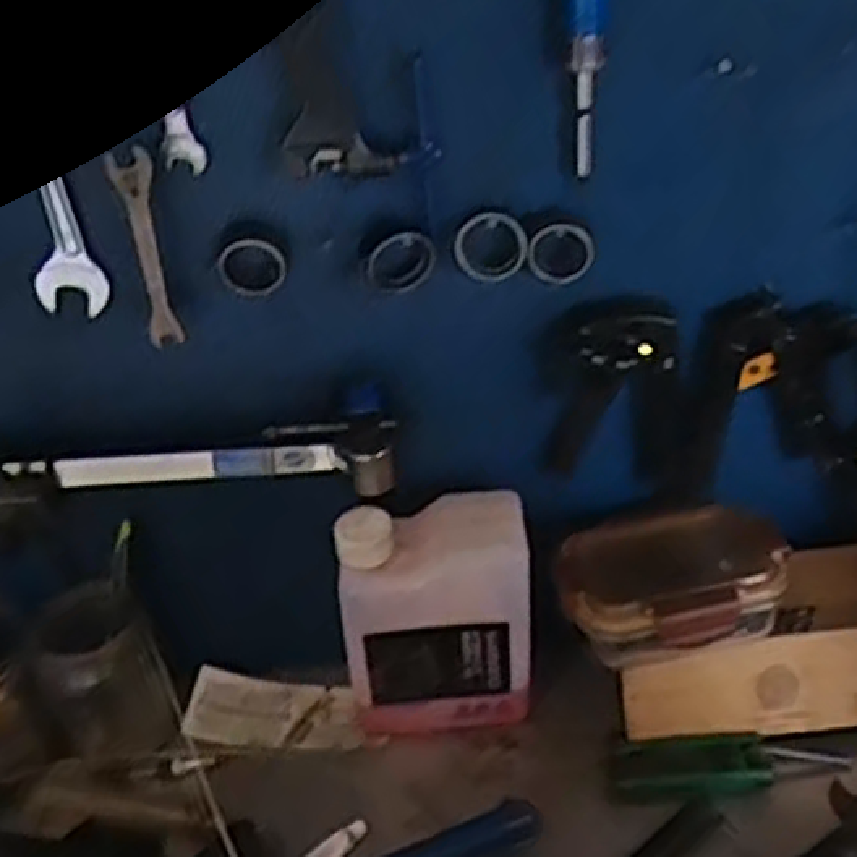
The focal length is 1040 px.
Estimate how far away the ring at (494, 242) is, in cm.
61.4
